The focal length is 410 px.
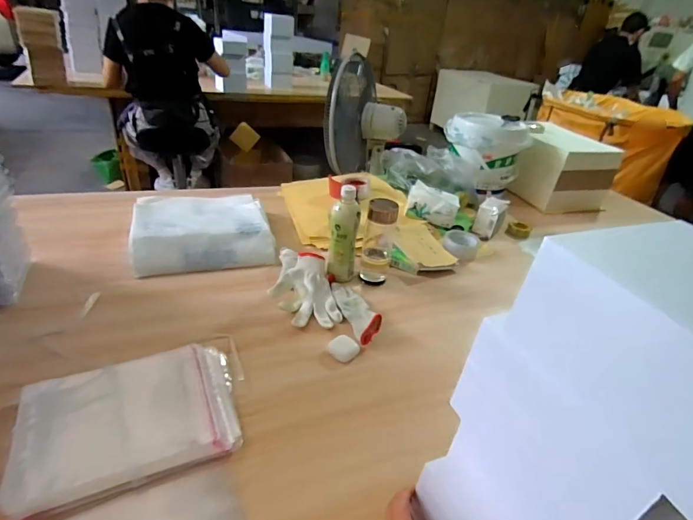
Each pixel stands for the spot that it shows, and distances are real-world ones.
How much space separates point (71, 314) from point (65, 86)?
194.1 centimetres

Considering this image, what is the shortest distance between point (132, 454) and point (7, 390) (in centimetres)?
22.8

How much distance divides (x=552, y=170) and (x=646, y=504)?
51.67 inches

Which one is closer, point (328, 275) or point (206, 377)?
point (206, 377)

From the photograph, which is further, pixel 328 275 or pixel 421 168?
pixel 421 168

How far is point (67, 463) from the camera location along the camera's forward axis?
47.6 cm

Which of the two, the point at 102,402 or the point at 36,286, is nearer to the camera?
the point at 102,402

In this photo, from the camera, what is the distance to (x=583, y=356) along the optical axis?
0.858 feet

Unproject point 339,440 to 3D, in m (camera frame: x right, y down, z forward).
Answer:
(-0.010, 0.272, 0.615)

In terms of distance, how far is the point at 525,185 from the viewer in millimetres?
1388

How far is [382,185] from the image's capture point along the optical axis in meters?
1.28

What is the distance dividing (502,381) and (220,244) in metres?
0.72

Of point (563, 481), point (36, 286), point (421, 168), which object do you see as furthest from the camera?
point (421, 168)

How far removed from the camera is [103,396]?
0.55 meters

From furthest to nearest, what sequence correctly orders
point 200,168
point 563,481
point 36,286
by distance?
point 200,168 → point 36,286 → point 563,481

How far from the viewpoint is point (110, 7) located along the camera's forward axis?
2278 millimetres

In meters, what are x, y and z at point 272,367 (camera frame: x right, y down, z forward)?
(-0.123, 0.178, 0.675)

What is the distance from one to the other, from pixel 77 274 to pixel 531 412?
2.781 ft

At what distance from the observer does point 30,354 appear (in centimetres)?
64.2

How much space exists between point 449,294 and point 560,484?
61.4 centimetres

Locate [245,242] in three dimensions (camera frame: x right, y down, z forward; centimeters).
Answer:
(-22.8, -3.9, 92.0)

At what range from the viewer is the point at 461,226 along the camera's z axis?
122.4 cm

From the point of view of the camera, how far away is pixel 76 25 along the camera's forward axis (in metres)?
2.25
